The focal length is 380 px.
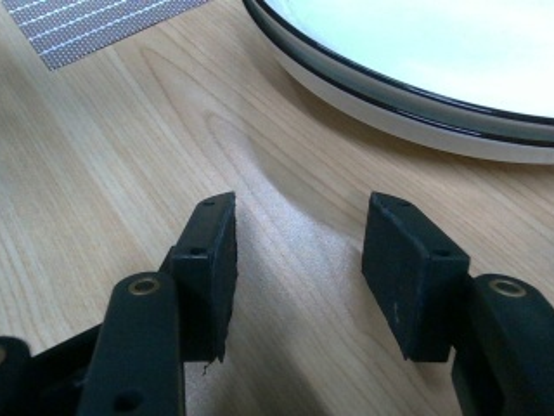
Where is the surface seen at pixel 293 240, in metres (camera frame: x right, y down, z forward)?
(0.005, 0.010, 0.115)

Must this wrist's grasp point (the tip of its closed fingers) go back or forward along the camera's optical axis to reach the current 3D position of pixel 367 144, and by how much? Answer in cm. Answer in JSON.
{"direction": "forward", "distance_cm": 2.1}

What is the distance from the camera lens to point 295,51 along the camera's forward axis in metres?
0.108

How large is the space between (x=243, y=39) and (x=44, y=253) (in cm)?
11.6

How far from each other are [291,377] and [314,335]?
1.2 cm

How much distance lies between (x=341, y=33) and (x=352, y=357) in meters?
0.118

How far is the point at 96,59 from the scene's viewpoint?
15.5cm

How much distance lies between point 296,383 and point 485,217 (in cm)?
7.7

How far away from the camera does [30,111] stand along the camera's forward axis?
0.140 meters

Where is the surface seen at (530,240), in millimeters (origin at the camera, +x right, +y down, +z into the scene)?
(77, 10, 116)

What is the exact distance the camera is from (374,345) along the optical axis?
0.099 m

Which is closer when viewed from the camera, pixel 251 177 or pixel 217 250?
pixel 217 250

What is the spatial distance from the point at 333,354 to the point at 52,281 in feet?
0.268

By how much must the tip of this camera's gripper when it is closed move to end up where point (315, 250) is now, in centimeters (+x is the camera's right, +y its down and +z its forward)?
(0.7, 0.6, 0.0)

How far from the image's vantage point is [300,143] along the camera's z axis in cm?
13.4

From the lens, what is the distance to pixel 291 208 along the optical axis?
0.120 metres

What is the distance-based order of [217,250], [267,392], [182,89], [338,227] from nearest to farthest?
[217,250] → [267,392] → [338,227] → [182,89]

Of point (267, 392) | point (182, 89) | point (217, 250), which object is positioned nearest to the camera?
point (217, 250)

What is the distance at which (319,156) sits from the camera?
0.131 metres

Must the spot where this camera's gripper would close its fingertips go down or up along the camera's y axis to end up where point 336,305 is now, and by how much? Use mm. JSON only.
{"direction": "down", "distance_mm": 21}

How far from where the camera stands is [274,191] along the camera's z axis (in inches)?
4.85

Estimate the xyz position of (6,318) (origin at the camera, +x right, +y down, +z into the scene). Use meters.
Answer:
(-0.075, 0.030, 0.101)

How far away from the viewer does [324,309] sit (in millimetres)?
104

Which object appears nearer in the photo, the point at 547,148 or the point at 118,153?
the point at 547,148

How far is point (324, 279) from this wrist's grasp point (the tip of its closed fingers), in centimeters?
1.7

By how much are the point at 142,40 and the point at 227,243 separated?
0.123m

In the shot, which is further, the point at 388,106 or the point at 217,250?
the point at 388,106
